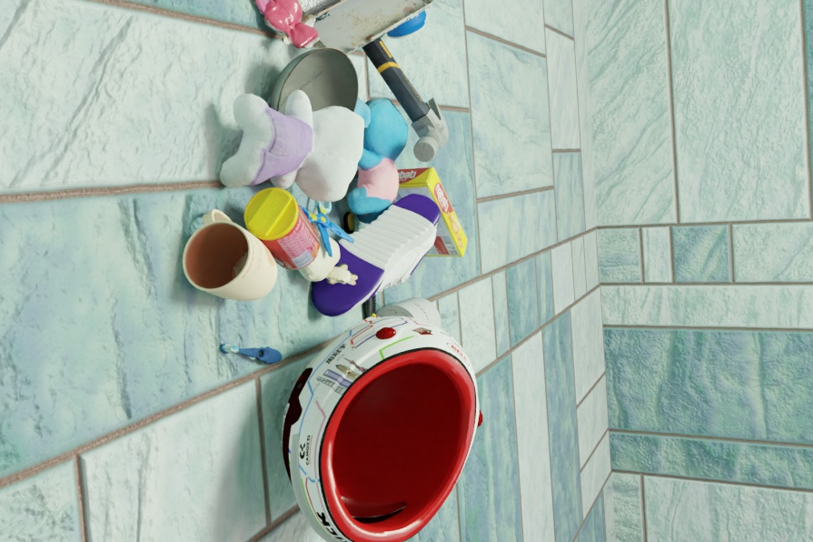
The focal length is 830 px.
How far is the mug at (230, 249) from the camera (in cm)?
97.3
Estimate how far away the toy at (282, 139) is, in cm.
105.3
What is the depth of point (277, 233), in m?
1.015
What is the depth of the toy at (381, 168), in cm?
127.0
